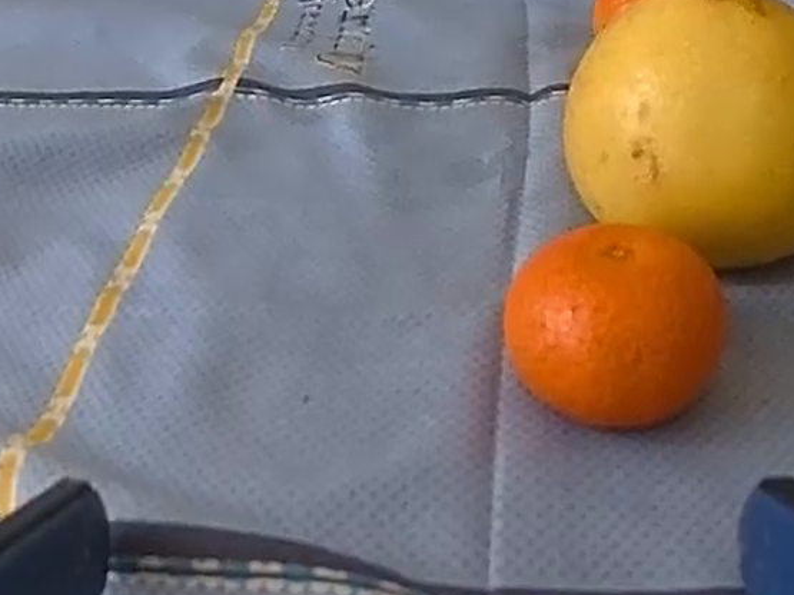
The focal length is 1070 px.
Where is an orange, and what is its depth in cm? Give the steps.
Position in the image: (614, 323)
Edge pixels: (502, 326), (726, 326)
Size in the image = 726 − 502 = 224 px
Real size ≈ 3.8 cm
Depth = focal length × real size / size in the image = 1070 × 3.8 / 224 = 18.2 cm
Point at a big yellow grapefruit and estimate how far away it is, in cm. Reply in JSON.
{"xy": [710, 117], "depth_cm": 19.4}
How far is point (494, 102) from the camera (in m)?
0.28
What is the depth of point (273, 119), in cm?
28.0
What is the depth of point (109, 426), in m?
0.18
